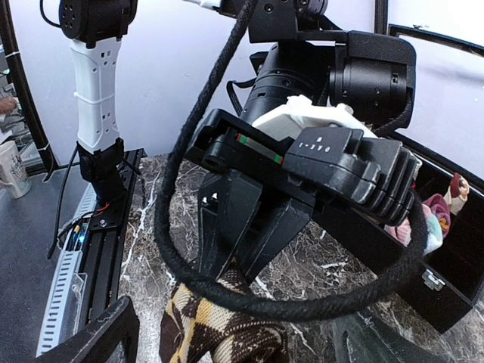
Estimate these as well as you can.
What translation of the gripper, in its own frame, lands the fingertips on the sock at (x=220, y=336)?
0.7cm left, then 1.9cm down, then 0.0cm forward.

